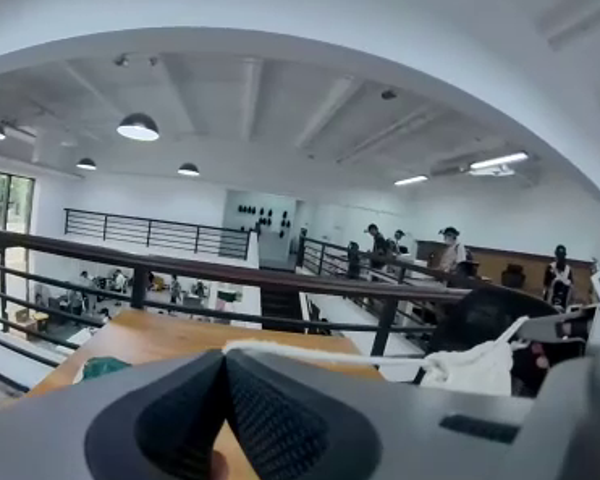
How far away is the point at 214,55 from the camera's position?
114.66 inches

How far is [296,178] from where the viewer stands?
714.5cm

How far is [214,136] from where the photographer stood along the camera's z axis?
5.975 meters

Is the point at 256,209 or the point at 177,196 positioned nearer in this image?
the point at 177,196

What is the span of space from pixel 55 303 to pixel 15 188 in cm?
343.7

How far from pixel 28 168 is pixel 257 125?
594.0 centimetres

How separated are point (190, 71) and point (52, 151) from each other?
3.270 meters

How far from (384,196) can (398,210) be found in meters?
0.612

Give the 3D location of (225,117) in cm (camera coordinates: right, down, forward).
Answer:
(-155.8, -282.4, 498.8)

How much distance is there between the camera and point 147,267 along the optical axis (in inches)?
38.05

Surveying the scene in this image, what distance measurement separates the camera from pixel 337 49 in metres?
1.079

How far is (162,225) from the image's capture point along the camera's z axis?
20.264 ft

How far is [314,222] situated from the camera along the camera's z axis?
800.1cm

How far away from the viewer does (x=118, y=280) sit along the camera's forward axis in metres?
6.529

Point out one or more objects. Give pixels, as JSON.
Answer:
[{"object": "bag", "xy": [469, 361]}, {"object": "drawstring", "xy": [316, 354]}]

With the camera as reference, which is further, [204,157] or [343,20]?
[204,157]

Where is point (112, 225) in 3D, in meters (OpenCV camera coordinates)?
(-5.388, -0.424, 5.673)
